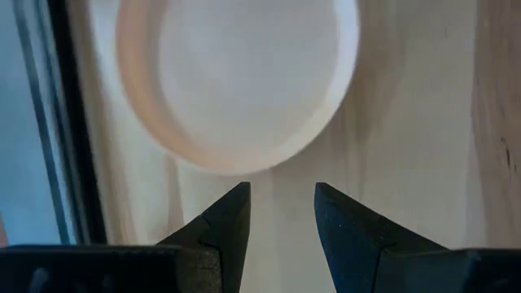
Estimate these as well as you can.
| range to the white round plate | 21.2 cm |
